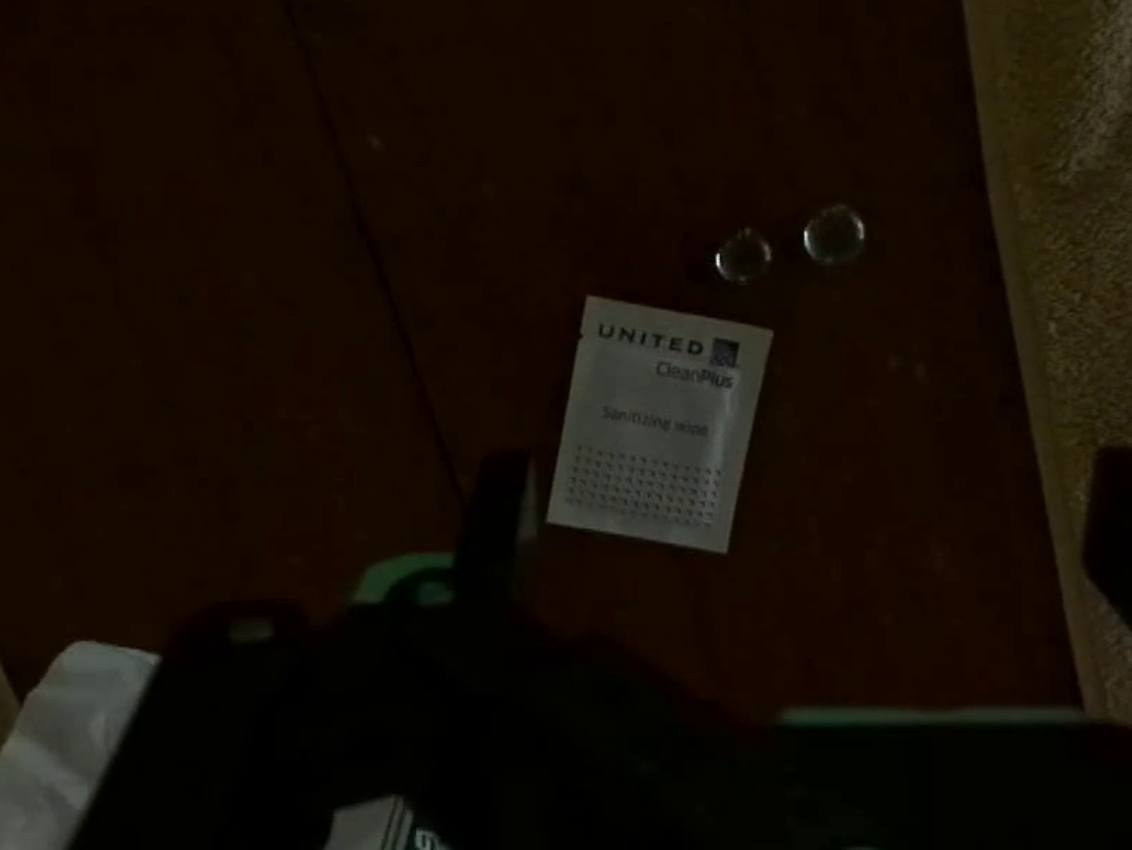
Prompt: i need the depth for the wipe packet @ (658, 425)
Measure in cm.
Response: 35.6

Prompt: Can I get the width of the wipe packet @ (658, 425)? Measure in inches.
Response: 2.5

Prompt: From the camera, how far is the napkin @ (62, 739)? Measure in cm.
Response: 34.4

